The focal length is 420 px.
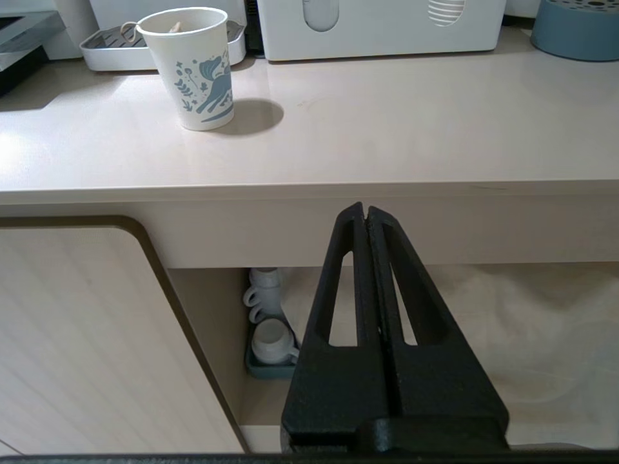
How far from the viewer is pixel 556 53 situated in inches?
19.16

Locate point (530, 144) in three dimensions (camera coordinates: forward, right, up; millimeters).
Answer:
(356, 194, 77)

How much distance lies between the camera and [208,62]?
1.180 feet

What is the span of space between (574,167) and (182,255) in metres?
0.354

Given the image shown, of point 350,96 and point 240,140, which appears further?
point 350,96

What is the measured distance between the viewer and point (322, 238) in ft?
1.234

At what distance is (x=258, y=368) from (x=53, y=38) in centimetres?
56.3

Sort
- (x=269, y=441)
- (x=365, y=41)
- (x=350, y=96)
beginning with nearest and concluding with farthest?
1. (x=350, y=96)
2. (x=365, y=41)
3. (x=269, y=441)

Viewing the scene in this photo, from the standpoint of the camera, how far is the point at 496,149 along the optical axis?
352 mm

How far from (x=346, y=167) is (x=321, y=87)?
0.156m

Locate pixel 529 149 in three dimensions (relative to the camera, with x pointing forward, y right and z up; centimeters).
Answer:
(35.0, 18.9, 7.2)

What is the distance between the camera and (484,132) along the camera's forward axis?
1.229ft

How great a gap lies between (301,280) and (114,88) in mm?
367

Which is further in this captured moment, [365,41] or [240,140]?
[365,41]

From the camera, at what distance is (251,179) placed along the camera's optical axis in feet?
1.122

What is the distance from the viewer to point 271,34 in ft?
1.598

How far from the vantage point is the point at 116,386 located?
57.4cm

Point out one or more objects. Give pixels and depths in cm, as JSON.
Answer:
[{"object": "worktop", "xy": [432, 142], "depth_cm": 36.7}]
